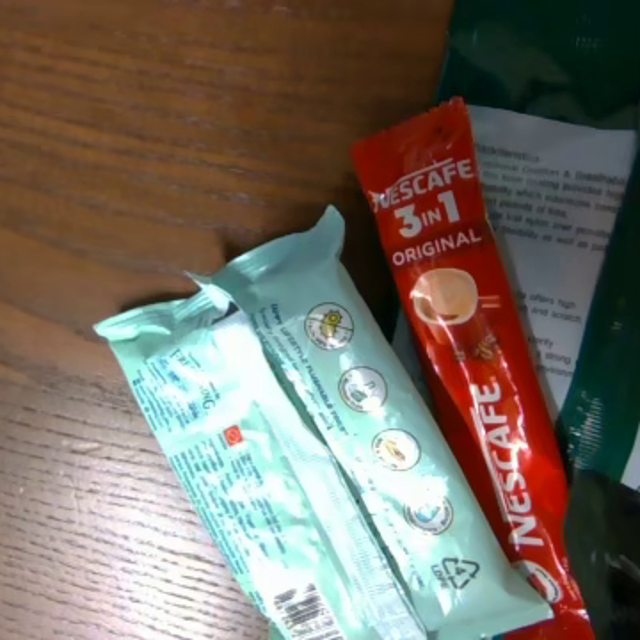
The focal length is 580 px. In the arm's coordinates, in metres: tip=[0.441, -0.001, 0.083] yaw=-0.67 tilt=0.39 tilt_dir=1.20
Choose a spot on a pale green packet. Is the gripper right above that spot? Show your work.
Pale green packet: at (251, 459)
Where the gripper would land: (292, 430)
Gap right in the image: about -0.012 m
Gap up in the image: about -0.009 m
Image right, in the arm's axes = (cos(yaw), sin(yaw)) = (cos(-0.67), sin(-0.67)) = (0.784, -0.621)
Image up, in the arm's axes = (-sin(yaw), cos(yaw)) = (0.621, 0.784)
Move = gap right * image right + gap up * image up = -0.012 * (0.784, -0.621) + (-0.009) * (0.621, 0.784) = (-0.015, 0.000) m
New position = tip + move = (0.441, -0.001) + (-0.015, 0.000) = (0.426, -0.001) m
Length of the move = sqrt((-0.015)^2 + 0.000^2) = 0.015 m
Lined up (within 0.02 m)? 0.015 < 0.02, so yes
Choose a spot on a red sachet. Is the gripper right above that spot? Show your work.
Red sachet: at (416, 168)
Where the gripper would land: (292, 430)
Gap right in the image: about 0.033 m
Gap up in the image: about 0.073 m
Image right, in the arm's axes = (cos(yaw), sin(yaw)) = (cos(-0.67), sin(-0.67)) = (0.784, -0.621)
Image up, in the arm's axes = (-sin(yaw), cos(yaw)) = (0.621, 0.784)
Move = gap right * image right + gap up * image up = 0.033 * (0.784, -0.621) + 0.073 * (0.621, 0.784) = (0.071, 0.037) m
New position = tip + move = (0.441, -0.001) + (0.071, 0.037) = (0.512, 0.036) m
Length of the move = sqrt(0.071^2 + 0.037^2) = 0.080 m
Lined up (within 0.02 m)? 0.080 >= 0.02, so no
